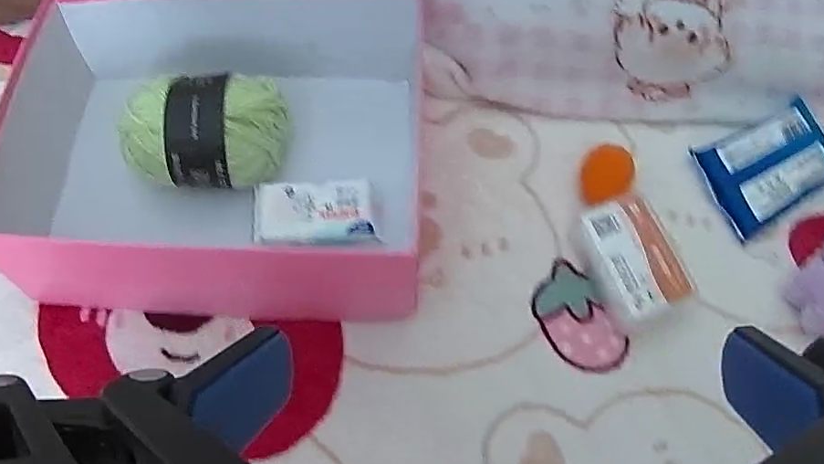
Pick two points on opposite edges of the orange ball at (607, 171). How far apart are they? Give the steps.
Real span ≈ 4.0 cm
Edge pixels: (607, 144), (607, 200)
Span in pixels = 200 - 144 = 56 px
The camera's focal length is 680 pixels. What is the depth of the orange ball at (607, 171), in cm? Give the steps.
Depth = focal length × real span / span in pixels = 680 × 4.0 / 56 = 48.6 cm
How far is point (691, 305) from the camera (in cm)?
46.6
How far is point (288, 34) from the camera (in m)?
0.481
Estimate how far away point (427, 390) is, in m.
0.412
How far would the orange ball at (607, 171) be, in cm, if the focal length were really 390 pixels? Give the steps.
Depth = focal length × real span / span in pixels = 390 × 4.0 / 56 = 27.9 cm
